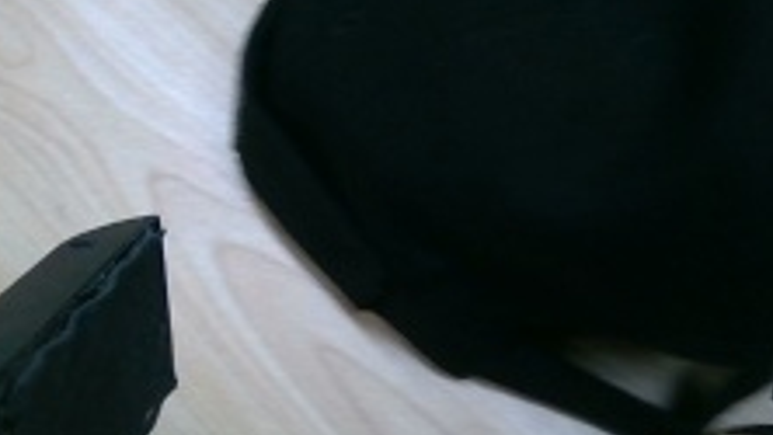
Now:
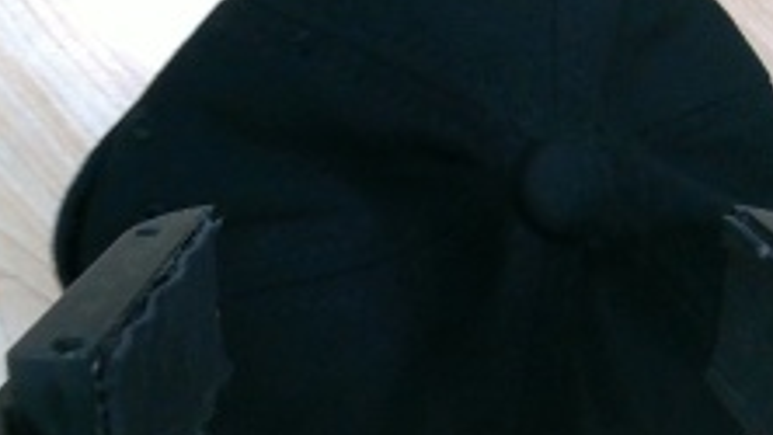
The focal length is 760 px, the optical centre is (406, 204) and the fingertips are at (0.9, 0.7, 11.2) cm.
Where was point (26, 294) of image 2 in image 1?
[186, 191]
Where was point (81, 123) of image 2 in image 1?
[230, 29]
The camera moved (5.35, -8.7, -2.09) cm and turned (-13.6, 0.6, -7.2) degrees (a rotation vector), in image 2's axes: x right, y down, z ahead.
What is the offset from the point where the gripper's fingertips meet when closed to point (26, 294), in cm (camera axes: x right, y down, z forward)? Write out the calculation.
Match in image 1: (186, 191)
Lens distortion: small
Corrected for the turn = (186, 191) rotated by (13.6, -0.6, 7.2) degrees = (184, -23)
Parallax in y = -23 − 294 = -317 px
Pixels from centre = -23 − 204 = -227 px
Depth = (focal length × move down − pixels from centre × move ahead) ÷ parallax = (760 × (-8.7) − (-227) × (-2.09)) ÷ (-317) = (-6612 − 474.43) ÷ (-317) = -7086.43 ÷ (-317) = 22.4 cm
Right of the camera = (x − centre x) × depth ÷ focal length = (26 − 406) × 22.4 ÷ 760 = -11.2 cm
Down from the camera = (y − centre y) × depth ÷ focal length = (294 − 204) × 22.4 ÷ 760 = 2.7 cm
Offset = (right, down, depth) − fingertips = (-11.2, 2.7, 22.4) − (0.9, 0.7, 11.2) = (-12.1, 2.0, 11.2) cm
Is that point where the fingertips would close? no
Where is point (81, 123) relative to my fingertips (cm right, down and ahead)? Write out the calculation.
Match in image 1: (230, 29)
Lens distortion: small
Corrected for the turn = (230, 29) rotated by (13.6, -0.6, 7.2) degrees = (242, -201)
Parallax in y = -201 − 123 = -324 px
Pixels from centre = -201 − 204 = -405 px
Depth = (focal length × move down − pixels from centre × move ahead) ÷ parallax = (760 × (-8.7) − (-405) × (-2.09)) ÷ (-324) = (-6612 − 846.45) ÷ (-324) = -7458.45 ÷ (-324) = 23.0 cm
Right of the camera = (x − centre x) × depth ÷ focal length = (81 − 406) × 23.0 ÷ 760 = -9.8 cm
Down from the camera = (y − centre y) × depth ÷ focal length = (123 − 204) × 23.0 ÷ 760 = -2.5 cm
Offset = (right, down, depth) − fingertips = (-9.8, -2.5, 23.0) − (0.9, 0.7, 11.2) = (-10.7, -3.2, 11.8) cm
Is that point where the fingertips would close? no
